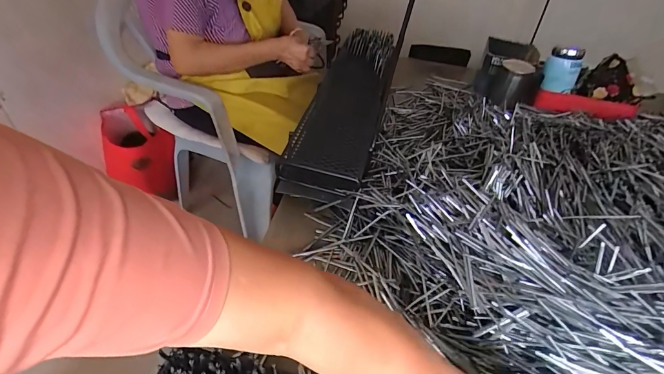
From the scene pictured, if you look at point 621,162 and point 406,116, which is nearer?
point 621,162

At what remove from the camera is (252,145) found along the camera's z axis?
2.994 ft

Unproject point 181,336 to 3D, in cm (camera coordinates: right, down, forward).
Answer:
(-9.3, 9.2, 22.9)

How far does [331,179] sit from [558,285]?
360 mm

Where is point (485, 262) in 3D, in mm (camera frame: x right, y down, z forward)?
(207, 101, 500)

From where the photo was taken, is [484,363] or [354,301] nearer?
[354,301]

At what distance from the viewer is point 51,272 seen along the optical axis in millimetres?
171

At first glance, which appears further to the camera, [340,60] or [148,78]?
[340,60]

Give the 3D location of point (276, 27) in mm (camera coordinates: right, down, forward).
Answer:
(-141, -405, 946)

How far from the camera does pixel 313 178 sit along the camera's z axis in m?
0.640

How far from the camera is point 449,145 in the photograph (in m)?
0.764

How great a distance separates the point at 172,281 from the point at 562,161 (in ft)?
2.150

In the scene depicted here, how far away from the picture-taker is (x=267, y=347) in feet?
0.935

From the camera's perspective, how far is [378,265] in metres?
0.585

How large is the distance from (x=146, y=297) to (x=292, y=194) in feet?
1.509

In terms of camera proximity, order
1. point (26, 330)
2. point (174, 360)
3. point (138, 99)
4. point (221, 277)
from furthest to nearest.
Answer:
point (138, 99), point (174, 360), point (221, 277), point (26, 330)

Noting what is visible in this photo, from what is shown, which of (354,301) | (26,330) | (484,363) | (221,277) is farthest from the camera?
(484,363)

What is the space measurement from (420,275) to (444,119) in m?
0.446

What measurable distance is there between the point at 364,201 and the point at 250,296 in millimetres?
410

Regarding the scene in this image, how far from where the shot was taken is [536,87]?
3.220 ft

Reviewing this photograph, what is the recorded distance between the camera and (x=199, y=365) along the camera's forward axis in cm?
35.5

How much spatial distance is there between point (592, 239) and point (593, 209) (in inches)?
2.92

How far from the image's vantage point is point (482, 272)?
51.6 cm
